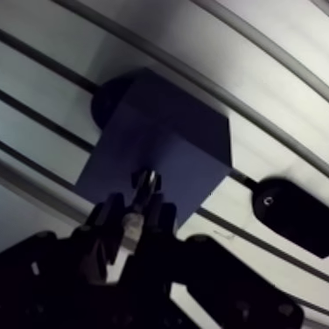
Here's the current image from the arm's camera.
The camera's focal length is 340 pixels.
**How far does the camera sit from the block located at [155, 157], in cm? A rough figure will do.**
19

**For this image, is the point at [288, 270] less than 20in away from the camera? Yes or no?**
yes

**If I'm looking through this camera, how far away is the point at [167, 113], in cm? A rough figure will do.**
20

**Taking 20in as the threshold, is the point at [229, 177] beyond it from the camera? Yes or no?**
no

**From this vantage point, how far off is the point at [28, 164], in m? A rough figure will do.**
0.30

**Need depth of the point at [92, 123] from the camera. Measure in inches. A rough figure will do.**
10

